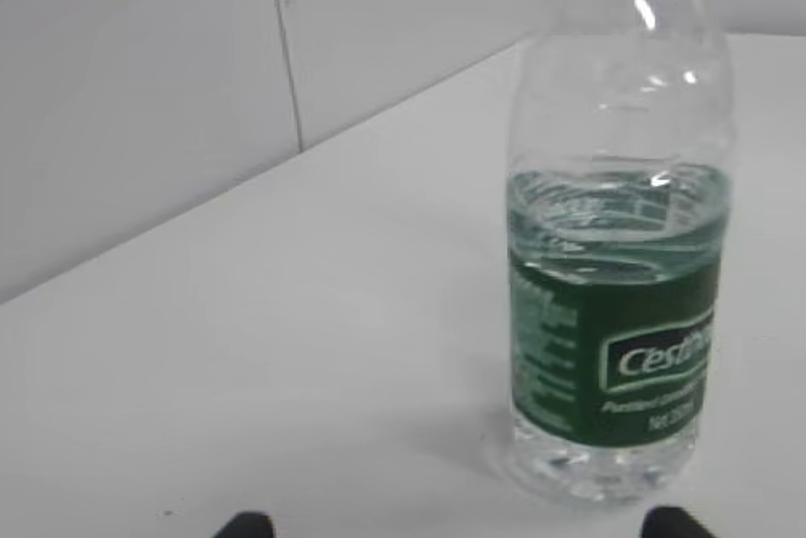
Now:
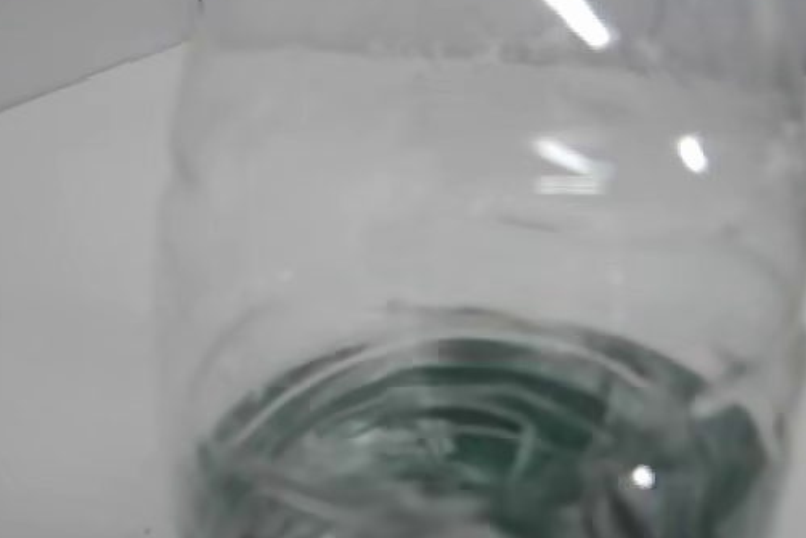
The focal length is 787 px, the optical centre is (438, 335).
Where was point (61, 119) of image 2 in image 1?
[459, 101]
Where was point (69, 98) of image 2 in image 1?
[458, 84]
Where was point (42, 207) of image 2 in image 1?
[470, 167]
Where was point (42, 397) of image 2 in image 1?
hidden
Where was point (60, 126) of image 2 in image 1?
[459, 106]
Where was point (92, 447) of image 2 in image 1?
hidden
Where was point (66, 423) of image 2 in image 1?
hidden
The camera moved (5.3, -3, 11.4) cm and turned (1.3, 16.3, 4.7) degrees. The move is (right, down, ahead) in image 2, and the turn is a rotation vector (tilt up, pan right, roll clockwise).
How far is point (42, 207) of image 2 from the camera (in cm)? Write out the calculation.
In image 1: (470, 167)
Lens distortion: small
Without the rotation = (470, 167) rotated by (-1.3, -16.3, -4.7) degrees = (229, 188)
Parallax in x = 229 − 42 = 187 px
Pixels from centre = 229 − 438 = -209 px
Depth = (focal length × move right − pixels from centre × move ahead) / parallax = (787 × 5.3 − (-209) × 11.4) / 187 = (4171.1 − (-2382.6)) / 187 = 6553.7 / 187 = 35.0 cm
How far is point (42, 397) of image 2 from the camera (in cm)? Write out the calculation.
In image 1: hidden, so can't triangulate
Depth by eye ≈ 24.0 cm
